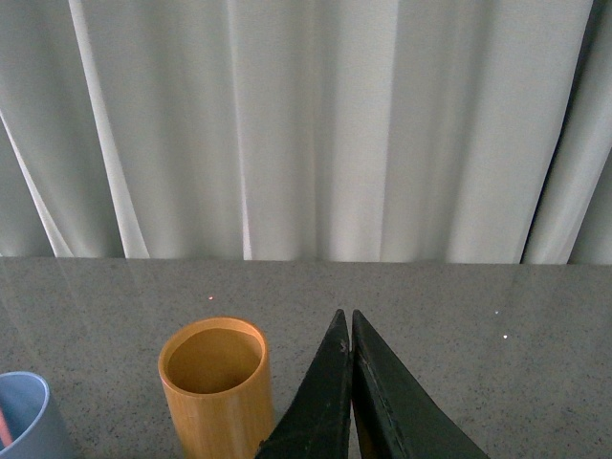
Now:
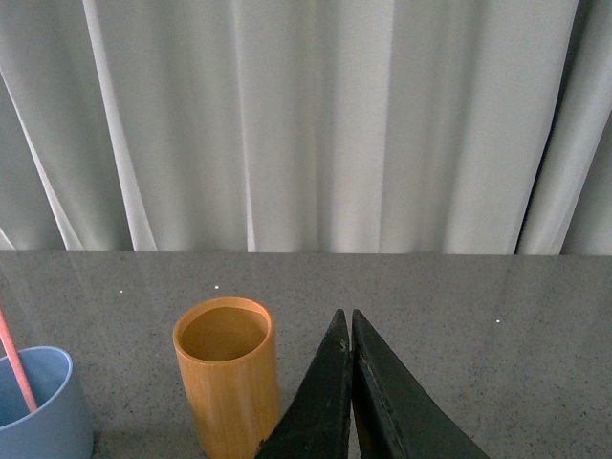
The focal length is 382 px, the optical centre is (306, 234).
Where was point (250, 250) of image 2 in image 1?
[246, 257]
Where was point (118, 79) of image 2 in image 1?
[106, 80]
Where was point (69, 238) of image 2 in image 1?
[57, 244]
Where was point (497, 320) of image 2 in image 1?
[504, 336]
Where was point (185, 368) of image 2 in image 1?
[171, 400]
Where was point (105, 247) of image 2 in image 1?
[95, 254]
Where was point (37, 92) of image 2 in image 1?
[21, 93]
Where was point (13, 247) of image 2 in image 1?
[0, 253]
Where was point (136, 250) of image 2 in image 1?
[127, 257]
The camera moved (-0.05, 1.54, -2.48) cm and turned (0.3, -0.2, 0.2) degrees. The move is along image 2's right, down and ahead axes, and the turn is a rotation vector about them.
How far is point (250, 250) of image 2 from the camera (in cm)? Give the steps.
Same point in image 1: (246, 257)
Lens distortion: small
Corrected for the turn = (246, 257) rotated by (-0.3, 0.2, -0.2) degrees = (247, 259)
Shift in y = 259 − 250 = 9 px, too small to triangulate
Depth by eye ≈ 66.6 cm
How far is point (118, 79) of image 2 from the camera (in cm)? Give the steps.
Same point in image 1: (106, 80)
Lens distortion: small
Corrected for the turn = (106, 80) rotated by (-0.3, 0.2, -0.2) degrees = (108, 83)
Shift in x = 108 − 118 = -10 px
Pixels from centre = 108 − 306 = -198 px
Depth = (focal length × move right − pixels from centre × move ahead) ÷ shift = (382 × (-0.05) − (-198) × (-2.48)) ÷ (-10) = (-19.1 − 491.04) ÷ (-10) = -510.14 ÷ (-10) = 51.0 cm
